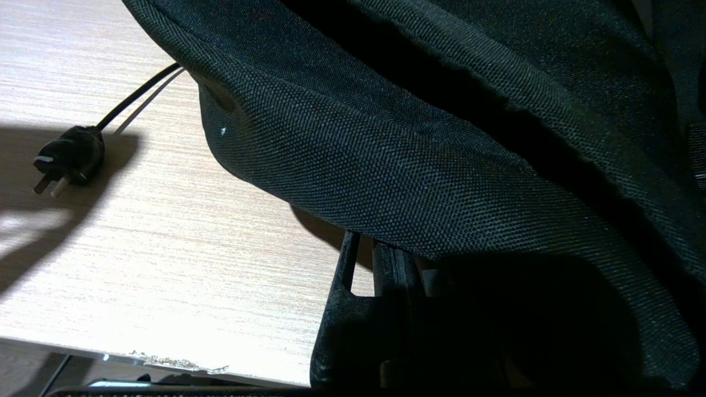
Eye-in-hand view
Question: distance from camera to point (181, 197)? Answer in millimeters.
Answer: 243 millimeters

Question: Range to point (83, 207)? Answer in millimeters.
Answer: 238 millimeters

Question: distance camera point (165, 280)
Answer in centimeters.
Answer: 21.6 centimeters

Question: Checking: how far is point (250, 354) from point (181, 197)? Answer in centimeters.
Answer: 11.5 centimeters

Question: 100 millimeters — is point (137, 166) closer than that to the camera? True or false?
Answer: False

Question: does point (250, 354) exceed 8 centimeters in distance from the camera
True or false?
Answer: True

